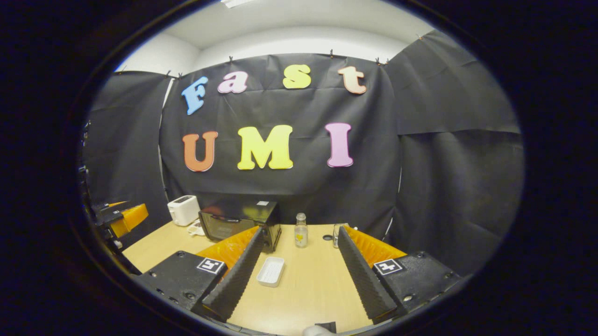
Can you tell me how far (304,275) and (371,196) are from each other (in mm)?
724

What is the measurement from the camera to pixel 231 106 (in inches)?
35.14

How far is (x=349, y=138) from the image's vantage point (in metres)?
0.886

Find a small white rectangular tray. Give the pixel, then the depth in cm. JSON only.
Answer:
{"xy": [271, 271], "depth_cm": 42.2}

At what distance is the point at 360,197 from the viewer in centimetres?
92.6

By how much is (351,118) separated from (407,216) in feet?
2.672

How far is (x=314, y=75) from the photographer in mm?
864

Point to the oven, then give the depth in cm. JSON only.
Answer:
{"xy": [238, 223], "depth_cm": 54.1}

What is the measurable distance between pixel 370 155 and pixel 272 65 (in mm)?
1056

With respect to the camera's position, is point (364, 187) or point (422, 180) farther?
point (364, 187)

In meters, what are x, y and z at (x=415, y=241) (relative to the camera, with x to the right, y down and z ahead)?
(0.703, 0.478, 0.609)

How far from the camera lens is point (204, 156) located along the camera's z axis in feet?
2.996

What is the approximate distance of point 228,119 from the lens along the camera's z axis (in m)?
0.895

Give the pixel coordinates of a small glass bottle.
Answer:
(301, 230)

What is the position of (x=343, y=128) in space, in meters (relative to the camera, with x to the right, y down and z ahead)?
(0.275, -0.310, 0.883)

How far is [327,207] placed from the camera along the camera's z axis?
3.098 feet

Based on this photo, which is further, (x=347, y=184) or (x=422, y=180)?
(x=347, y=184)

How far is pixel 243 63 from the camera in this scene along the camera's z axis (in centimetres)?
85.0

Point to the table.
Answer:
[313,289]

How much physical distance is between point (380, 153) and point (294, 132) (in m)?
0.589
